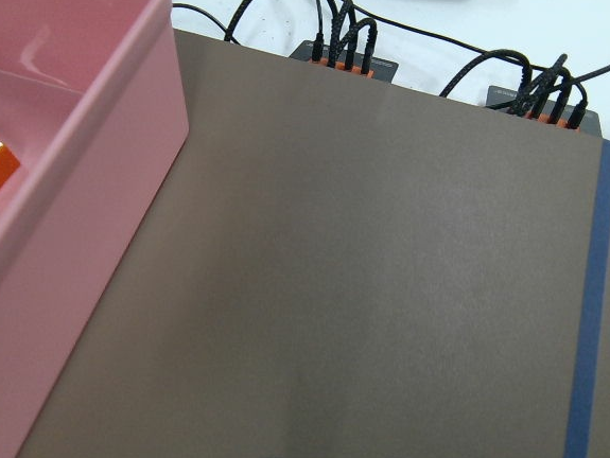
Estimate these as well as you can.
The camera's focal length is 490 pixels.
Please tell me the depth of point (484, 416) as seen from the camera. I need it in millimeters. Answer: 234 mm.
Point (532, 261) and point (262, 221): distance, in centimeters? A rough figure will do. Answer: 15 cm.
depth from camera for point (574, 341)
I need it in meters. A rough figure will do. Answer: 0.25 m.
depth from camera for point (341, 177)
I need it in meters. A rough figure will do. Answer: 0.29 m.
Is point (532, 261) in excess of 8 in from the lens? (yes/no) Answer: Yes.
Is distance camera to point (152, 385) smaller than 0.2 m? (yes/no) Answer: No.
